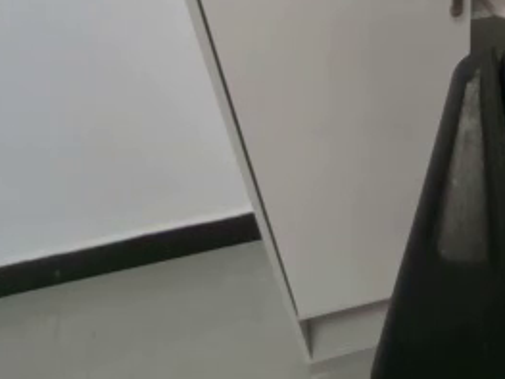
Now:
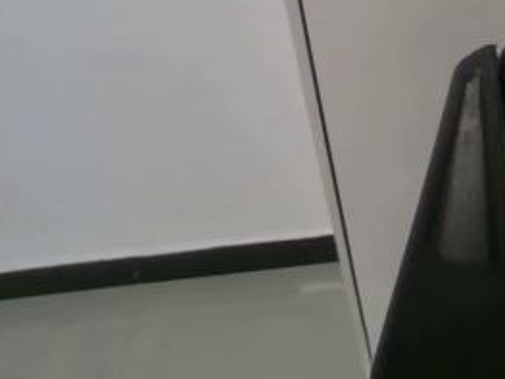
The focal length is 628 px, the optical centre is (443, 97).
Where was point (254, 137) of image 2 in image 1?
[165, 120]
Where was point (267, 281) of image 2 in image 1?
[194, 265]
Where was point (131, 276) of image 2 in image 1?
[53, 275]
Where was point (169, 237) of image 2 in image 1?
[89, 231]
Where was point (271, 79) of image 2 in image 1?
[176, 61]
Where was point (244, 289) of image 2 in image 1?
[171, 275]
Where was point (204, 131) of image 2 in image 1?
[114, 118]
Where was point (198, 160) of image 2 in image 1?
[111, 148]
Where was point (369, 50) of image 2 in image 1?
[254, 0]
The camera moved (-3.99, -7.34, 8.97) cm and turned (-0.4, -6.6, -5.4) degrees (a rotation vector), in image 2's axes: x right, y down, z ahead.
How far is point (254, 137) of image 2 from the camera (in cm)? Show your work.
Same point in image 1: (165, 120)
Lens distortion: small
Corrected for the turn = (165, 120) rotated by (0.4, 6.6, 5.4) degrees = (247, 93)
Shift in y = 93 - 137 = -44 px
Pixels from centre = 93 - 97 = -4 px
Depth = (focal length × move down - pixels from centre × move ahead) / shift = (628 × (-7.34) - (-4) × 8.97) / (-44) = (-4609.52 - (-35.88)) / (-44) = -4573.64 / (-44) = 103.9 cm
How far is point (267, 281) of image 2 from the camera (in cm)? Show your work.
Same point in image 1: (194, 265)
Lens distortion: small
Corrected for the turn = (194, 265) rotated by (0.4, 6.6, 5.4) degrees = (261, 234)
Shift in y = 234 - 281 = -47 px
Pixels from centre = 234 - 97 = 137 px
Depth = (focal length × move down - pixels from centre × move ahead) / shift = (628 × (-7.34) - 137 × 8.97) / (-47) = (-4609.52 - 1228.89) / (-47) = -5838.41 / (-47) = 124.2 cm
